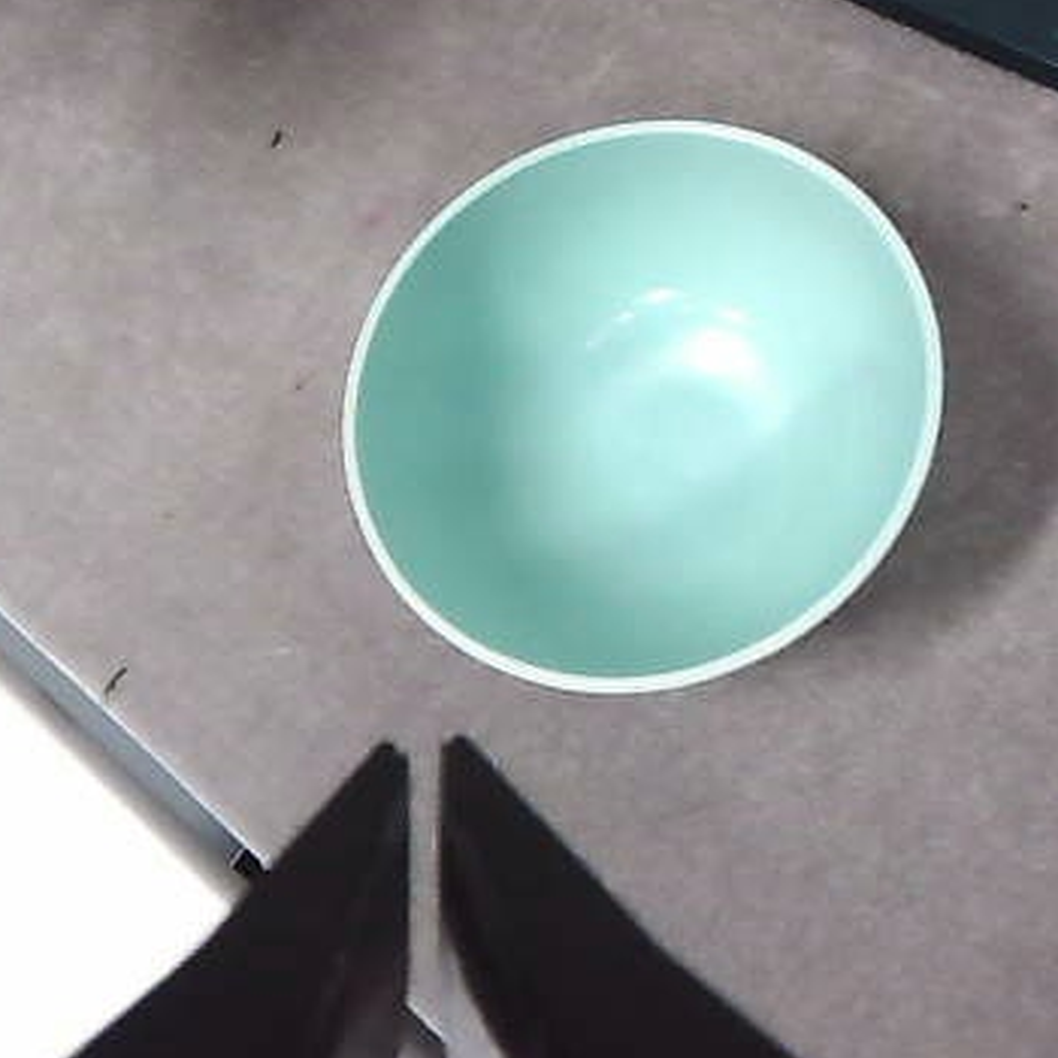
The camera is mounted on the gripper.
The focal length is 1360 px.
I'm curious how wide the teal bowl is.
0.113 meters
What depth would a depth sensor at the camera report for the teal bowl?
0.317 meters
